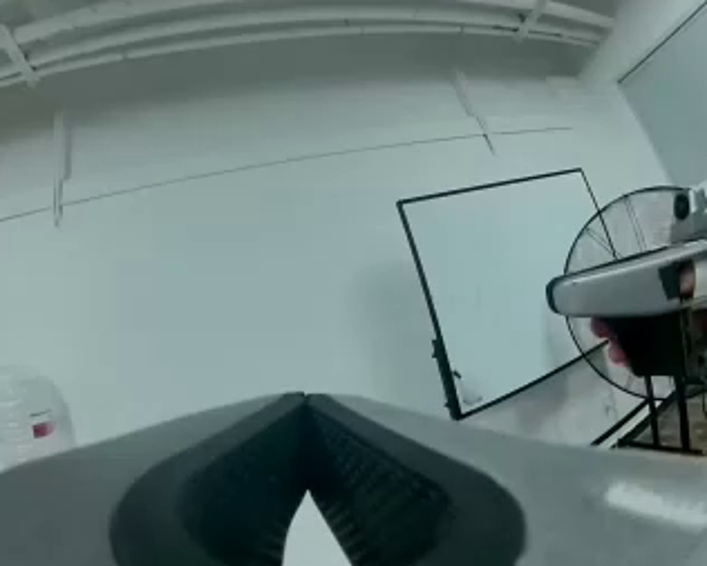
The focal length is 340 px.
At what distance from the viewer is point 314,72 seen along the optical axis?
173.0 cm

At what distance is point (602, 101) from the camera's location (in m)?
2.144

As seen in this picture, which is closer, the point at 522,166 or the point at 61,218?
the point at 61,218

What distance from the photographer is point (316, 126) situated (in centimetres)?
166.5

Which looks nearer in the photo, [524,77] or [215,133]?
[215,133]

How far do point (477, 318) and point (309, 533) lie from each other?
1099 millimetres

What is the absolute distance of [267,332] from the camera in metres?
1.442

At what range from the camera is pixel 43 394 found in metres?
1.059

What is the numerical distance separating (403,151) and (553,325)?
113.0cm

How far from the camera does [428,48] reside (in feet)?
6.469

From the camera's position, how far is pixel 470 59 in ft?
6.698

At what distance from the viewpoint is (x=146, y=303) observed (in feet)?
4.352

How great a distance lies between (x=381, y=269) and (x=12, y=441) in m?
1.745

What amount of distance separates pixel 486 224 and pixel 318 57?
140.2 centimetres

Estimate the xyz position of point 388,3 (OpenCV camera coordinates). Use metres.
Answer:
(0.227, -1.394, 1.366)

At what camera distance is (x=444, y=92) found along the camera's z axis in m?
1.914

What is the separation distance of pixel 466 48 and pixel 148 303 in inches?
102.35

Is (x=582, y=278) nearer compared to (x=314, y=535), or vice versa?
(x=582, y=278)

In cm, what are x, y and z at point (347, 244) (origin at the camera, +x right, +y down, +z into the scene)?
(-2.4, -17.8, 158.7)

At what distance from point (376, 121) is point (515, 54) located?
148.0 centimetres

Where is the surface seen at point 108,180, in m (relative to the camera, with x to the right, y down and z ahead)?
(-1.207, -0.483, 1.344)

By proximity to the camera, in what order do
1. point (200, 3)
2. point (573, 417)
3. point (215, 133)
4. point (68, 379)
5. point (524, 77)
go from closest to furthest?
point (200, 3) < point (68, 379) < point (215, 133) < point (573, 417) < point (524, 77)

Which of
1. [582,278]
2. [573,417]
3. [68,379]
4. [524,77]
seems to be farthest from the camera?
[524,77]
